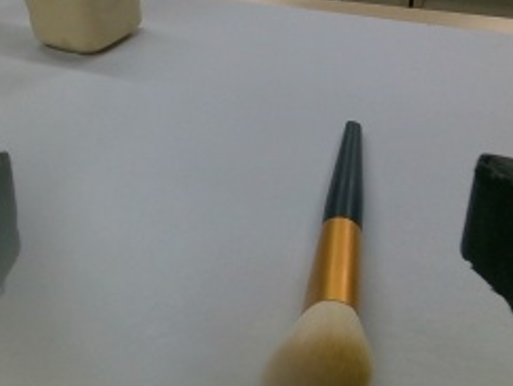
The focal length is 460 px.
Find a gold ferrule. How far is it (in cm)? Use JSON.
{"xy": [333, 285], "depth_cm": 16.4}
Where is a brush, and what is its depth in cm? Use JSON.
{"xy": [321, 363], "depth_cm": 13.5}
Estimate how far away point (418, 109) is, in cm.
28.9
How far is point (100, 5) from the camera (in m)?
0.378
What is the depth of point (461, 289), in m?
0.179
